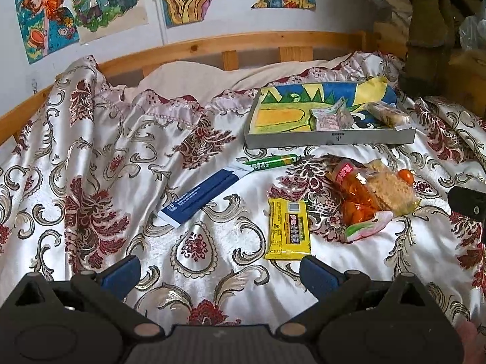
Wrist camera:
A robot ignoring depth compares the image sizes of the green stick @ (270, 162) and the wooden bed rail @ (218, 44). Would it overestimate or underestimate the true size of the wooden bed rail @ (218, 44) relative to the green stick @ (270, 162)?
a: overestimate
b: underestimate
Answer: b
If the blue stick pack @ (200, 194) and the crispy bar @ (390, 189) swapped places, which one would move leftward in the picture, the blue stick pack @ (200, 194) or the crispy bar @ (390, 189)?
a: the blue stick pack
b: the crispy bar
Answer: b
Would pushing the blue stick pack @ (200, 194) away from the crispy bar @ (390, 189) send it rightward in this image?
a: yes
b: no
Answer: b
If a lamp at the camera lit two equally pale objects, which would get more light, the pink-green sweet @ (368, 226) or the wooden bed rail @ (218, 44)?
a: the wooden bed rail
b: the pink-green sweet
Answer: b
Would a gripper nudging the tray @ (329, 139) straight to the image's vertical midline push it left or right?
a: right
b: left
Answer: b
